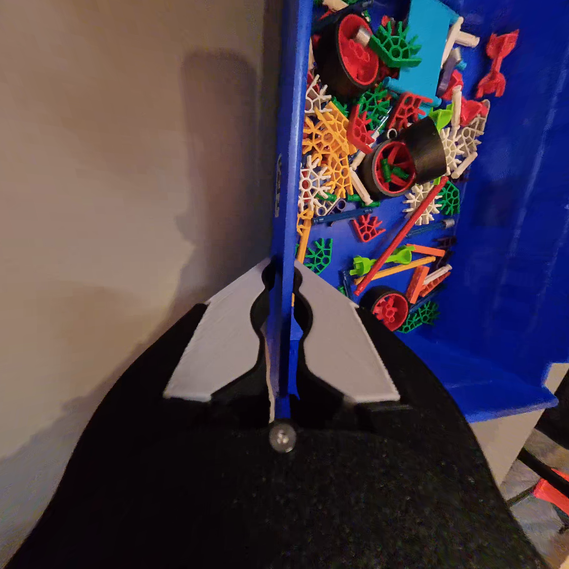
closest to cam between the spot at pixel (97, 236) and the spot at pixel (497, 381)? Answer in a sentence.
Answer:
That's the spot at pixel (97, 236).
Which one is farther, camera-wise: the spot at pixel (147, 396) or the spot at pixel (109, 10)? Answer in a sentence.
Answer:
The spot at pixel (109, 10) is more distant.
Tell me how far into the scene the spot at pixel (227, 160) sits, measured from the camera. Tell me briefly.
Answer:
About 17.4 centimetres.
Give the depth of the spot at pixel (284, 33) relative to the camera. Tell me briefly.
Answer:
Somewhere near 14.2 centimetres.
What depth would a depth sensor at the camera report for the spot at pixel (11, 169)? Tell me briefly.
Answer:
14.5 centimetres.
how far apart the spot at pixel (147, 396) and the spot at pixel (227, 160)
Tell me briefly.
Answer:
Close to 16.4 centimetres.
